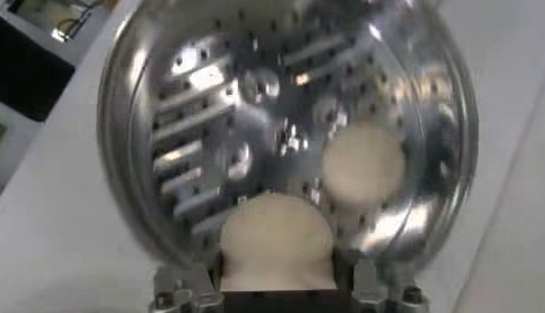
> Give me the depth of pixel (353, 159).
12.8 inches
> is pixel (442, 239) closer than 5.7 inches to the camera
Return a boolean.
False
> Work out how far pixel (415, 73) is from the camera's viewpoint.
14.3 inches
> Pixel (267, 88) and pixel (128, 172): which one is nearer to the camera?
Pixel (128, 172)
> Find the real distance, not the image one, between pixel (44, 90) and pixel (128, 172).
31.1 inches
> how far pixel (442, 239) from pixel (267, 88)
8.1 inches
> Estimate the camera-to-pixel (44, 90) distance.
37.0 inches
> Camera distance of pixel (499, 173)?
21.9 inches
